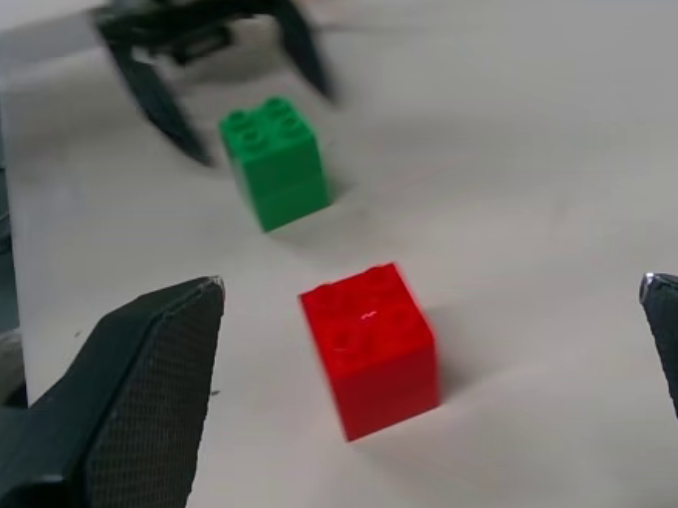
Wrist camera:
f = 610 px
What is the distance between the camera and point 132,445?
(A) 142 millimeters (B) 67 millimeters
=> (B) 67 millimeters
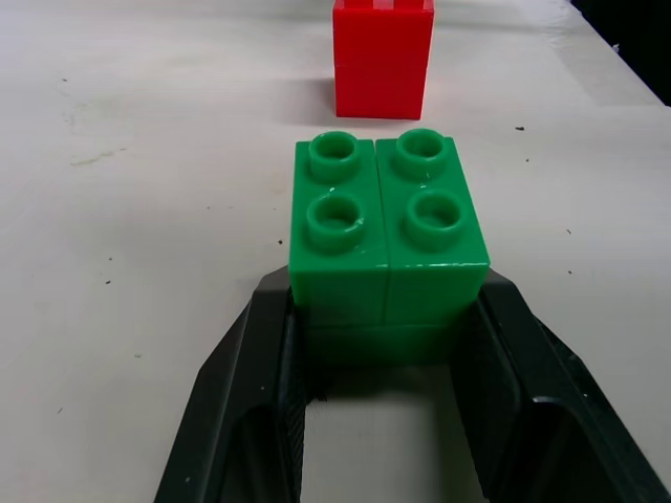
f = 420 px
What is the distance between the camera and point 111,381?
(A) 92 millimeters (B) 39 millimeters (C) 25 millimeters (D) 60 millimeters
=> (A) 92 millimeters
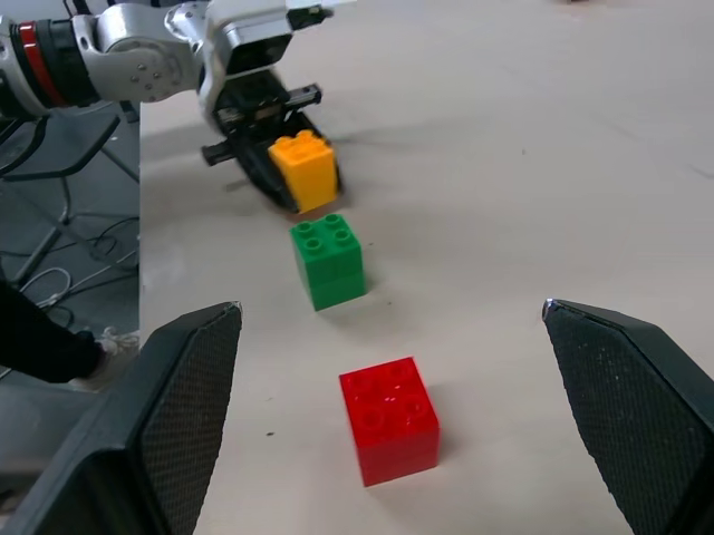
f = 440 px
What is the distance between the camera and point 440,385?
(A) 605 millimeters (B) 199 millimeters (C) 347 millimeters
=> (B) 199 millimeters
